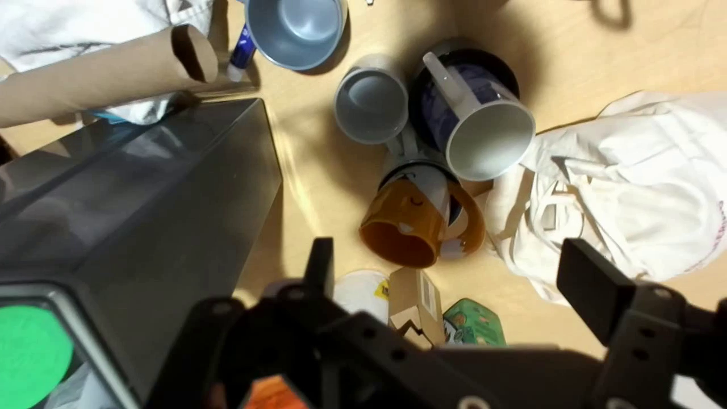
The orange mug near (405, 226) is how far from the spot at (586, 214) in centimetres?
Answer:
21.8
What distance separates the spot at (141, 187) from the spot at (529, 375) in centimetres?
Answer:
29.0
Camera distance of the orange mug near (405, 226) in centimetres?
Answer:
38.3
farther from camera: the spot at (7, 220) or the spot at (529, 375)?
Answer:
spot at (7, 220)
